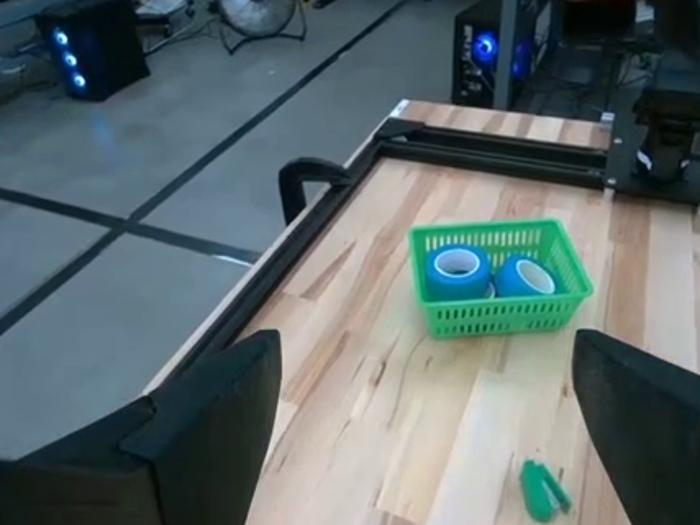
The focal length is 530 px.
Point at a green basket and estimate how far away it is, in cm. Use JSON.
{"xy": [533, 238], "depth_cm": 54.1}
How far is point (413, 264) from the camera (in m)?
0.497
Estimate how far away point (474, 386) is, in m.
0.454
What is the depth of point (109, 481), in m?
0.050
